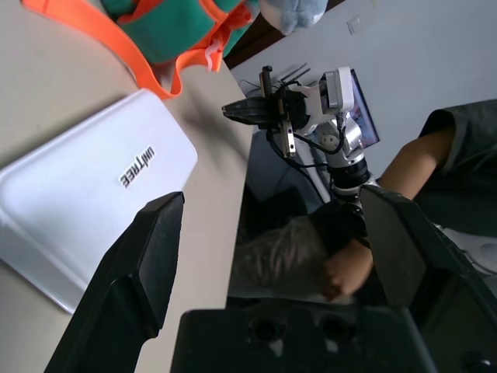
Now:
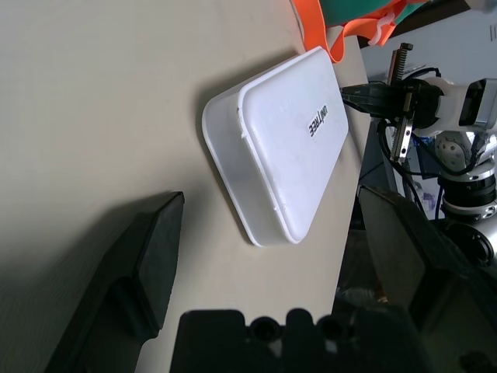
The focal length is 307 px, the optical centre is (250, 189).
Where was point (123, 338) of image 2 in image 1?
on the gripper
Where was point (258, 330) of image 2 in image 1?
on the gripper
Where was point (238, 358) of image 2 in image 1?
on the gripper
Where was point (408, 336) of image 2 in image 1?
on the gripper
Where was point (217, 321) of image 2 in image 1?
on the gripper
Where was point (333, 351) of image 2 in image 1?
on the gripper
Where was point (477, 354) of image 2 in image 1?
on the gripper
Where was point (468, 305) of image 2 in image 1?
on the gripper
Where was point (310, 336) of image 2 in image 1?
on the gripper
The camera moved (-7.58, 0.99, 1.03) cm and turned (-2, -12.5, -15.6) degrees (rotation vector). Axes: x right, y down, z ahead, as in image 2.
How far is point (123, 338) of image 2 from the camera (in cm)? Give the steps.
Match in image 1: it moves with the camera, so can't triangulate
Estimated depth: about 8.1 cm
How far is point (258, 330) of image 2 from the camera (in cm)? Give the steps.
Match in image 1: it moves with the camera, so can't triangulate
Estimated depth: about 6.2 cm
